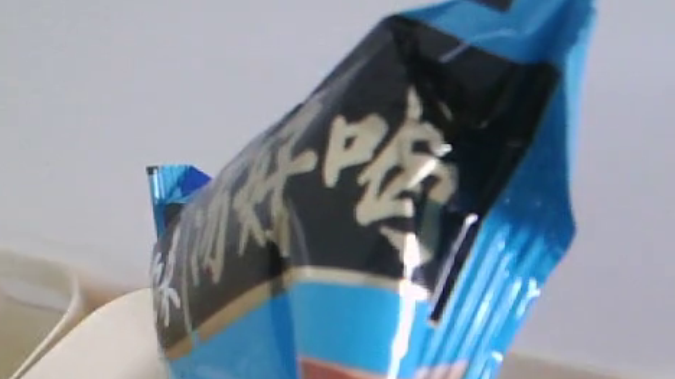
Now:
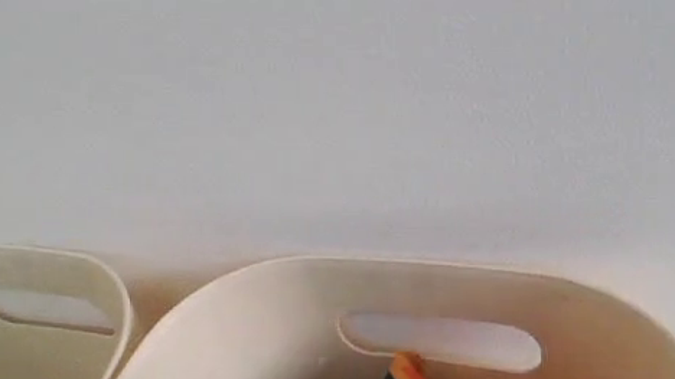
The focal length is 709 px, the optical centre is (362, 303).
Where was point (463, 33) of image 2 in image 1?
[623, 244]
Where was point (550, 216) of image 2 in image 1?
[652, 351]
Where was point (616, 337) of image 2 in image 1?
out of view
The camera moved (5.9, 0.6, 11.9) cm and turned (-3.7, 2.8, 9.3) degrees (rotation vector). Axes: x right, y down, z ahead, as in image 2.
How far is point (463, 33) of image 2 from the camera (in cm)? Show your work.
Same point in image 1: (623, 244)
Lens distortion: small
With the camera's turn undone = (623, 244) rotated by (3.7, -2.8, -9.3) degrees = (570, 161)
Shift in y = 161 − 33 = 128 px
Pixels from centre = 161 − 303 = -142 px
Depth = (focal length × move down − pixels from centre × move ahead) / shift = (709 × 0.6 − (-142) × 11.9) / 128 = (425.4 − (-1689.8)) / 128 = 2115.2 / 128 = 16.5 cm
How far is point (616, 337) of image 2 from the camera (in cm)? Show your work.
Same point in image 1: out of view, so can't triangulate
Estimated depth ≈ 20.5 cm
